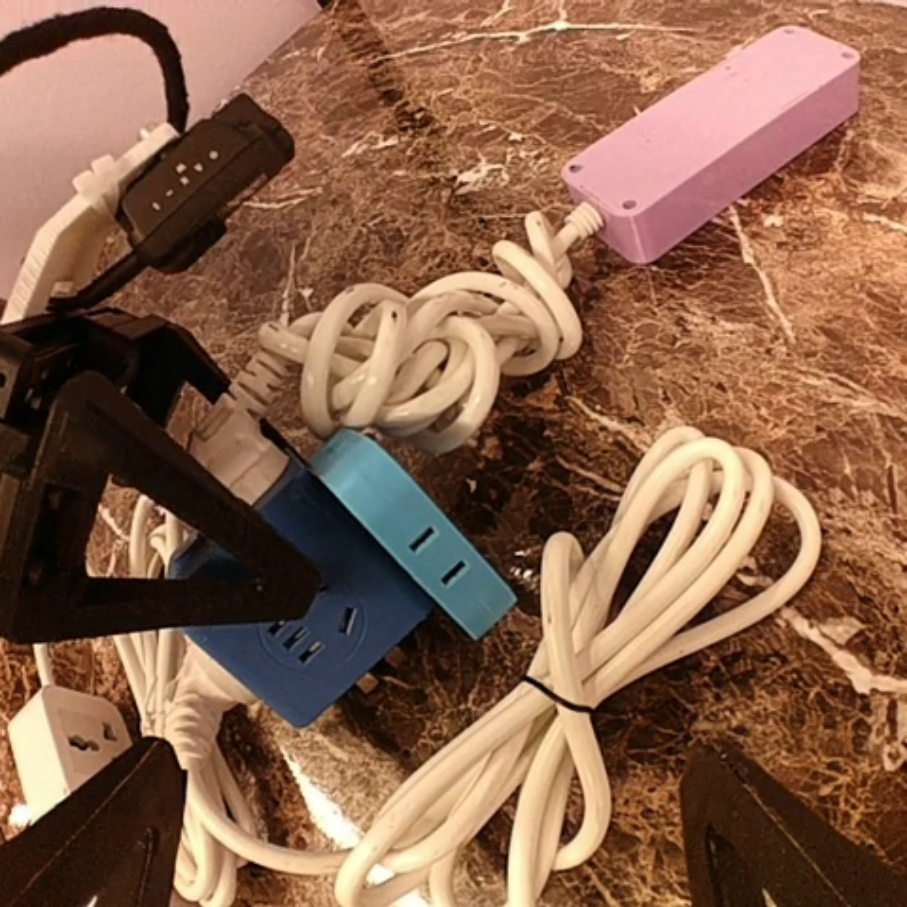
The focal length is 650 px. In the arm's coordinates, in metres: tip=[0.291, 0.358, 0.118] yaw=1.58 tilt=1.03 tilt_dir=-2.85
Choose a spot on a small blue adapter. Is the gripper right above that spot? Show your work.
Small blue adapter: pixel (363, 514)
Going straight down, the gripper lands at: (551, 783)
Error right in the picture ≈ -0.029 m
Error up in the picture ≈ 0.063 m
Picture right, in the arm's axes = (cos(yaw), sin(yaw)) = (cos(1.58), sin(1.58)) = (-0.009, 1.000)
Picture up, in the arm's axes = (-sin(yaw), cos(yaw)) = (-1.000, -0.009)
Move = error right · picture right + error up · picture up = -0.029 · (-0.009, 1.000) + 0.063 · (-1.000, -0.009) = (-0.063, -0.030) m
Goal = tip + move = (0.291, 0.358) + (-0.063, -0.030) = (0.228, 0.328) m
Distance to move = √((-0.063)² + (-0.030)²) = 0.070 m
Lined up (within 0.02 m)? 0.070 ≥ 0.02, so no
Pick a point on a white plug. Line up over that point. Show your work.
White plug: pixel (65, 735)
Going straight down, the gripper lands at: (551, 783)
Error right in the picture ≈ -0.200 m
Error up in the picture ≈ 0.009 m
Picture right, in the arm's axes = (cos(yaw), sin(yaw)) = (cos(1.58), sin(1.58)) = (-0.009, 1.000)
Picture up, in the arm's axes = (-sin(yaw), cos(yaw)) = (-1.000, -0.009)
Move = error right · picture right + error up · picture up = -0.200 · (-0.009, 1.000) + 0.009 · (-1.000, -0.009) = (-0.007, -0.200) m
Goal = tip + move = (0.291, 0.358) + (-0.007, -0.200) = (0.284, 0.158) m
Distance to move = √((-0.007)² + (-0.200)²) = 0.200 m
Lined up to begin with (within 0.02 m)? 0.200 ≥ 0.02, so no
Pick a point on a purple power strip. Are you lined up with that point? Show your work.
Purple power strip: pixel (669, 169)
Going straight down, the gripper lands at: (551, 783)
Error right in the picture ≈ 0.073 m
Error up in the picture ≈ 0.211 m
Picture right, in the arm's axes = (cos(yaw), sin(yaw)) = (cos(1.58), sin(1.58)) = (-0.009, 1.000)
Picture up, in the arm's axes = (-sin(yaw), cos(yaw)) = (-1.000, -0.009)
Move = error right · picture right + error up · picture up = 0.073 · (-0.009, 1.000) + 0.211 · (-1.000, -0.009) = (-0.212, 0.071) m
Goal = tip + move = (0.291, 0.358) + (-0.212, 0.071) = (0.079, 0.429) m
Distance to move = √((-0.212)² + 0.071²) = 0.224 m
Lined up (within 0.02 m)? 0.224 ≥ 0.02, so no
